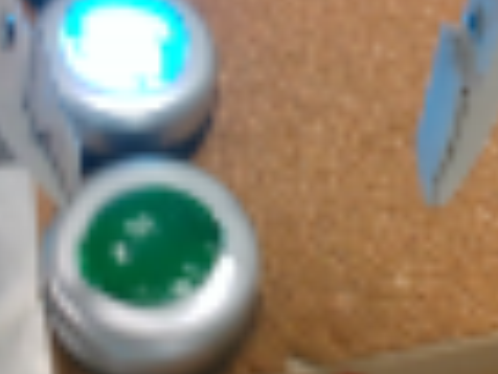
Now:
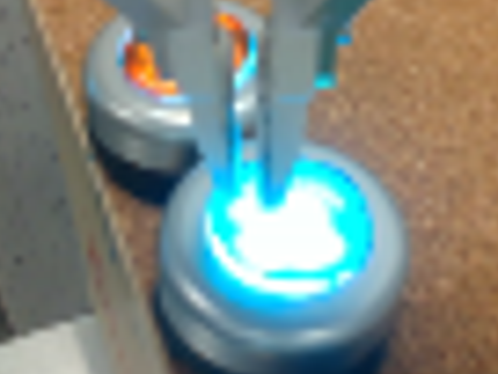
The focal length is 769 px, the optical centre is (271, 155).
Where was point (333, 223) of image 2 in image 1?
[154, 44]
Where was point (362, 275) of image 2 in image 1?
[166, 83]
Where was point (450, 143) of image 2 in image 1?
[298, 22]
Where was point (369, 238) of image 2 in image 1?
[180, 60]
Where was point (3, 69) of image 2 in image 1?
out of view
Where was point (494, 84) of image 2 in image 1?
out of view
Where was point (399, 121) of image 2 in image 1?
out of view
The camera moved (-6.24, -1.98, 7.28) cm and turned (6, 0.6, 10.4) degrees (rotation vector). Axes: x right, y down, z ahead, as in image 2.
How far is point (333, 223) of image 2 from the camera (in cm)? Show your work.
Same point in image 1: (154, 44)
Lens distortion: small
Without the rotation = (154, 44) rotated by (-6, -0.6, -10.4) degrees = (136, 148)
Shift in x = 136 - 333 = -197 px
Pixels from centre = 136 - 271 = -135 px
Depth = (focal length * move right - pixels from centre * move ahead) / shift = (769 * (-6.24) - (-135) * 7.28) / (-197) = (-4798.56 - (-982.8)) / (-197) = -3815.76 / (-197) = 19.4 cm
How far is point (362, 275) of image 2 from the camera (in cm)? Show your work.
Same point in image 1: (166, 83)
Lens distortion: small
Without the rotation = (166, 83) rotated by (-6, -0.6, -10.4) degrees = (154, 184)
Shift in x = 154 - 362 = -208 px
Pixels from centre = 154 - 271 = -117 px
Depth = (focal length * move right - pixels from centre * move ahead) / shift = (769 * (-6.24) - (-117) * 7.28) / (-208) = (-4798.56 - (-851.76)) / (-208) = -3946.8 / (-208) = 19.0 cm
